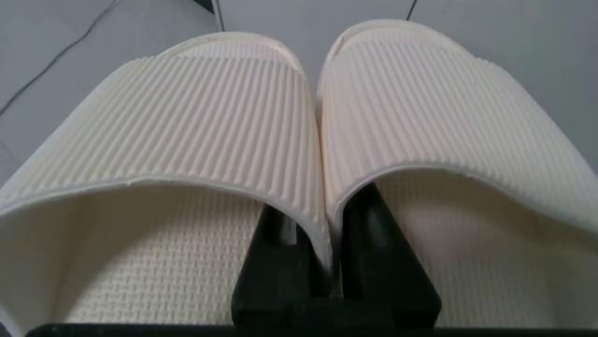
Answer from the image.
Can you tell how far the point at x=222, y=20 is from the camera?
The point at x=222, y=20 lies at roughly 0.682 metres from the camera.
